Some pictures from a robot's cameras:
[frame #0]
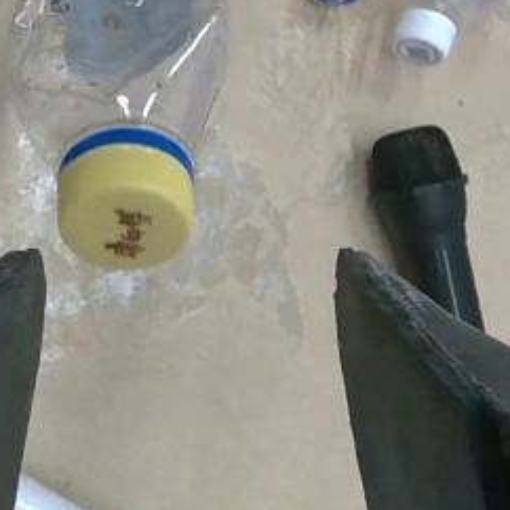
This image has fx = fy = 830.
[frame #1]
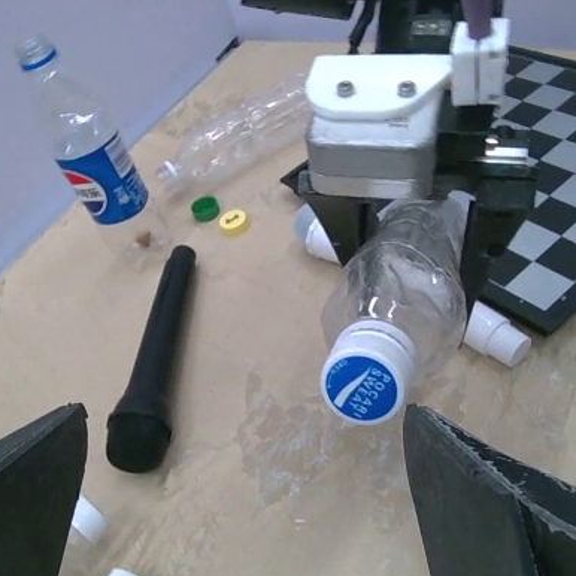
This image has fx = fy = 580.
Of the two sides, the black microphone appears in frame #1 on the left.
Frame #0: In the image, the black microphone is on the right.
